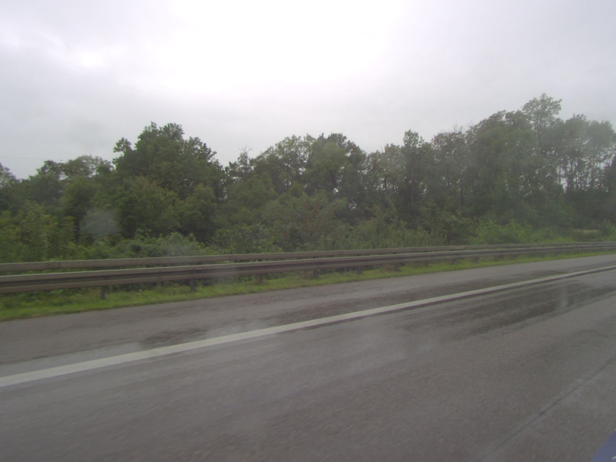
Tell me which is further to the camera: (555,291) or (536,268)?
(536,268)

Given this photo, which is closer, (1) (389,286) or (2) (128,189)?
(1) (389,286)

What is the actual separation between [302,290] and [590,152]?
8538 centimetres

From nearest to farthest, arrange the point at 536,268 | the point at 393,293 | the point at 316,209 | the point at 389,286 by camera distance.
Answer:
1. the point at 393,293
2. the point at 389,286
3. the point at 536,268
4. the point at 316,209

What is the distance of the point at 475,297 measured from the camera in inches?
363

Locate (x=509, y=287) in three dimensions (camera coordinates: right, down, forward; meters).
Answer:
(5.21, 1.41, 10.64)

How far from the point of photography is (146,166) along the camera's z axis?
7007 cm

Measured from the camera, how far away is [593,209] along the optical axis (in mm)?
79327

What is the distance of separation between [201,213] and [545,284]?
45.3 meters

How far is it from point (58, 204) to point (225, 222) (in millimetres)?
42460

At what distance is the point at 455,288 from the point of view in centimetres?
1068

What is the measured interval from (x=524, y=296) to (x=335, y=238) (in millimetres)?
9593

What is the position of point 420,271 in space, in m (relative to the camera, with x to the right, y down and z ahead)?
(3.99, 1.39, 14.57)

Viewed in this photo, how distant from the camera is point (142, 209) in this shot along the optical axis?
4362cm

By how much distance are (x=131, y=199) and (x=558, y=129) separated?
77.7 meters

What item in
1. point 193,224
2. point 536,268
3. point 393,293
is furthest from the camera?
point 193,224

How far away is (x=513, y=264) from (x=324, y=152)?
62.2 metres

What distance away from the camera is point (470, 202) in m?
66.5

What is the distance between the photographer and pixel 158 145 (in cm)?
6535

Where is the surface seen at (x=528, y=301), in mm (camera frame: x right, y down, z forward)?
(4644, 1425, 8659)

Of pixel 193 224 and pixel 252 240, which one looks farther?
pixel 193 224

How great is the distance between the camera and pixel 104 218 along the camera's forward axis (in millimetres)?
41723

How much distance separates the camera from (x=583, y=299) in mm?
8710
